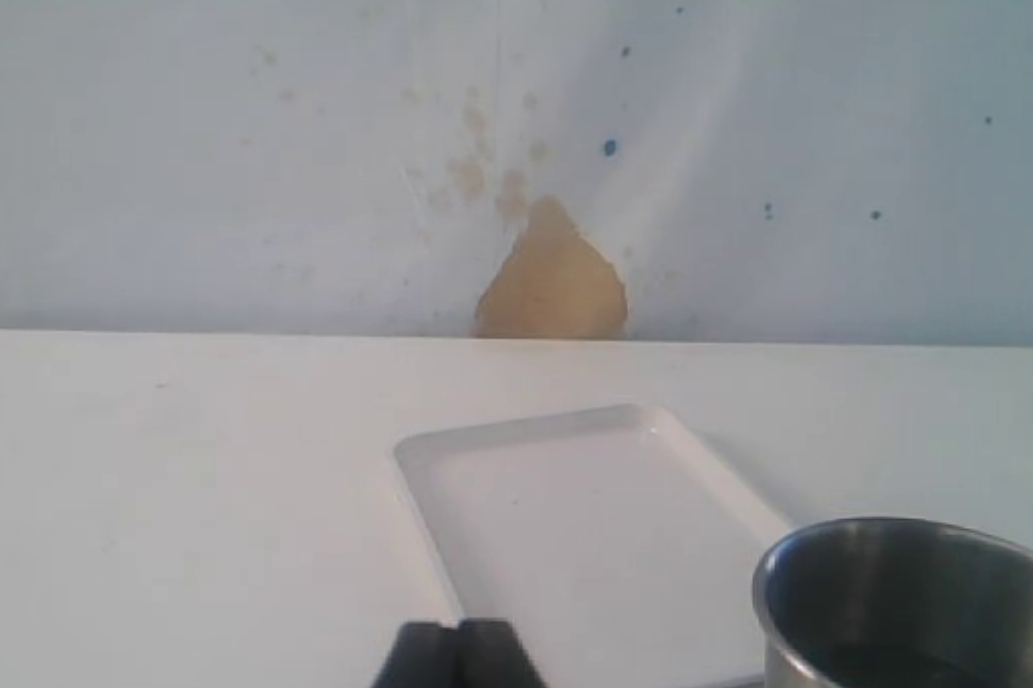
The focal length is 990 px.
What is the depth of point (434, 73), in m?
0.696
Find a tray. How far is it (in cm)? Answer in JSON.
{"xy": [594, 545], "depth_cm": 51.2}
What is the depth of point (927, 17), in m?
0.660
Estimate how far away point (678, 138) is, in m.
0.706
